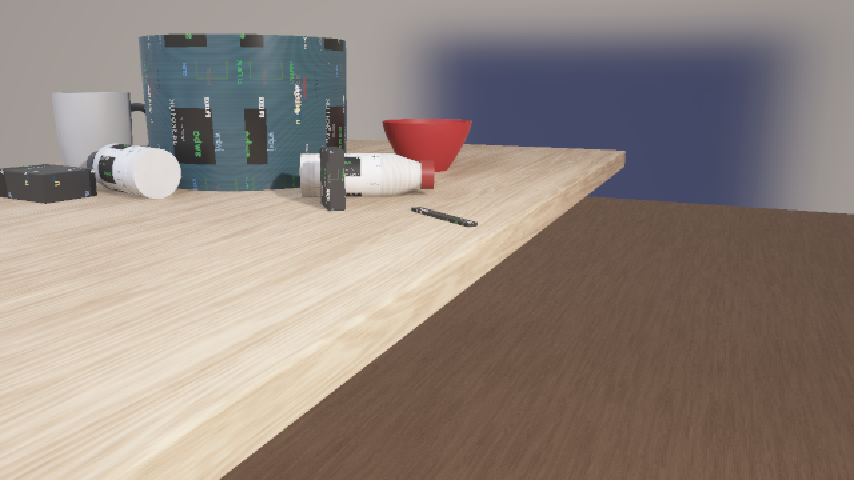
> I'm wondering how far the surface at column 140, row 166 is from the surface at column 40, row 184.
0.094 metres
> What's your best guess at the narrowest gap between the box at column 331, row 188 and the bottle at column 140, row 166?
0.160 metres
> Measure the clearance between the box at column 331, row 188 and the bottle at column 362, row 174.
0.022 metres
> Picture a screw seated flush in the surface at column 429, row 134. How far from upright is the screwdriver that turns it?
72 degrees
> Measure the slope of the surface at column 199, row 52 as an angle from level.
90 degrees
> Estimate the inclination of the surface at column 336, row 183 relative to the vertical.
0 degrees
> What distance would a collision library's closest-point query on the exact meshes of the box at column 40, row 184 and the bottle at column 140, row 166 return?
0.009 metres
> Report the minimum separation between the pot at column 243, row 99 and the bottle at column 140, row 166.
0.020 metres
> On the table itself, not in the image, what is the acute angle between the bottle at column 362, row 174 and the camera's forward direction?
86 degrees
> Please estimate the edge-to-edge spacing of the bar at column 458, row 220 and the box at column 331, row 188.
0.061 metres
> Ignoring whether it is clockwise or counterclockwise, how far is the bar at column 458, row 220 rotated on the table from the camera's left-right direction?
56 degrees
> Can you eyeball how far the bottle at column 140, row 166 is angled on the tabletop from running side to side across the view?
41 degrees
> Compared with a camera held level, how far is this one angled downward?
13 degrees
